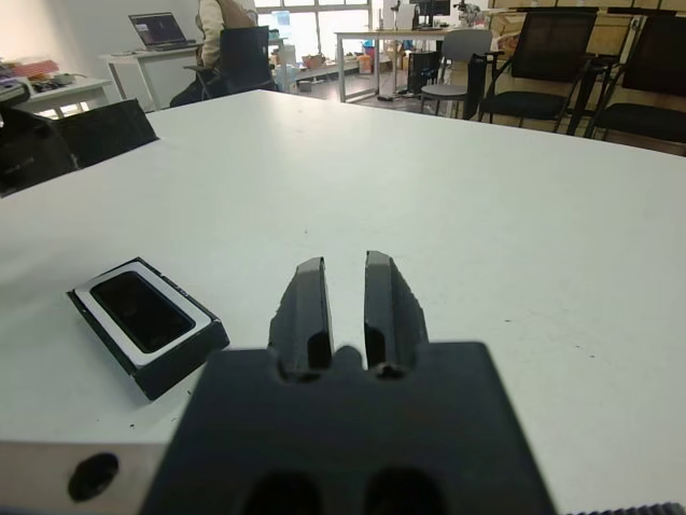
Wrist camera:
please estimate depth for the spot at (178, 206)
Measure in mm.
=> I'd say 365 mm.
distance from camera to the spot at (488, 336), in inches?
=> It's 7.5 in away.
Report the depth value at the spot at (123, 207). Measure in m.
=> 0.369 m.
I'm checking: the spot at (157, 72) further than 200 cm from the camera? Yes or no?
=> yes
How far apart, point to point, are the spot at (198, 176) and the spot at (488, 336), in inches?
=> My estimate is 16.0 in.
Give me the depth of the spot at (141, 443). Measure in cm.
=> About 15.1 cm from the camera.
